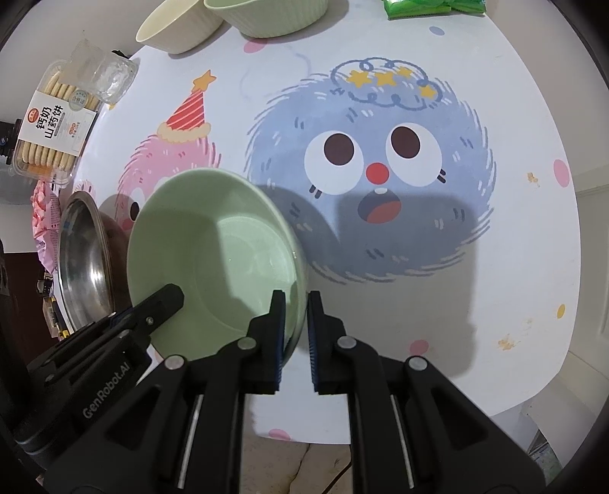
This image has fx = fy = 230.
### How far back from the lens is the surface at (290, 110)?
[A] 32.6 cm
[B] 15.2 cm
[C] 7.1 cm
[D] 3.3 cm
[B]

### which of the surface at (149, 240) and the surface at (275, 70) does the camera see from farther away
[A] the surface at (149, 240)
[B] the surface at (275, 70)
[B]

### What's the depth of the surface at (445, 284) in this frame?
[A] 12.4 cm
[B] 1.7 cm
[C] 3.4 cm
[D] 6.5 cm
[A]

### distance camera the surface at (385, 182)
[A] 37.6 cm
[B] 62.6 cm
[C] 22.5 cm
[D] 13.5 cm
[D]

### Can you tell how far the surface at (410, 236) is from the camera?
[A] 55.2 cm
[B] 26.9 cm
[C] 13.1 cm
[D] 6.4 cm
[C]

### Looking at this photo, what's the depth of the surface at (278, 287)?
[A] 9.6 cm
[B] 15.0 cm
[B]

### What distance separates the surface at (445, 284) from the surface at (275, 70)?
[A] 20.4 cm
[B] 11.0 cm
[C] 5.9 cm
[A]

